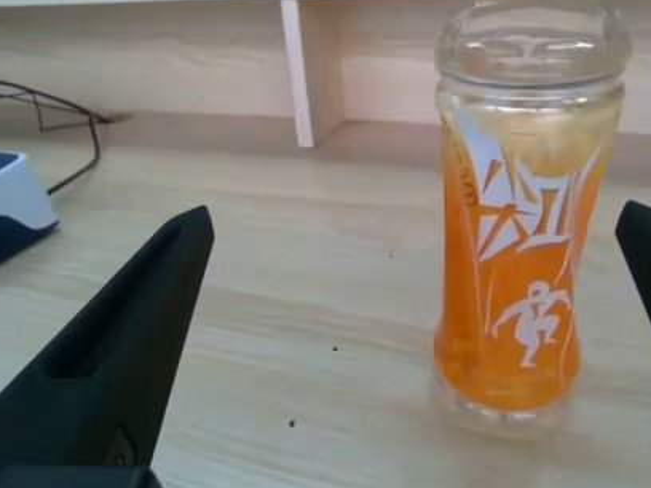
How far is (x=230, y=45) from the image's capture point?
67.5 cm

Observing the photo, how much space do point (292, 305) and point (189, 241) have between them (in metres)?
0.244

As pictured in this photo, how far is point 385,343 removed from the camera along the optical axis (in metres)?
0.307

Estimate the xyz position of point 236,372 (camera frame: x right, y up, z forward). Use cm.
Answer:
(-4.9, -7.2, 30.1)

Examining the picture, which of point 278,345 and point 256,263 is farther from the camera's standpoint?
point 256,263

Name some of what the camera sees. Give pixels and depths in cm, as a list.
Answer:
- bottle (527, 228): 17.4 cm

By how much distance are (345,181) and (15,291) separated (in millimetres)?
278

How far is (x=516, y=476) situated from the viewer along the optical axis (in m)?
0.223

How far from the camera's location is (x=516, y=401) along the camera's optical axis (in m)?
0.222

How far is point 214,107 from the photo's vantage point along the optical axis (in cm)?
73.7

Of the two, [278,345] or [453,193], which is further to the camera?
[278,345]

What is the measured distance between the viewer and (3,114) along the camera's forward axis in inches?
33.58

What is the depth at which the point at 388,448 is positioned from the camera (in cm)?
24.5

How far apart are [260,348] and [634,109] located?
0.443m

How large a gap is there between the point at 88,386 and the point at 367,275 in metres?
0.298

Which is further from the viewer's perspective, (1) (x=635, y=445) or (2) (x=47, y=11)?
(2) (x=47, y=11)

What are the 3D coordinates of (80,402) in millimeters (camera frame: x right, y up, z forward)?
(-33, -21, 74)

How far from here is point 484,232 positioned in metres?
0.180
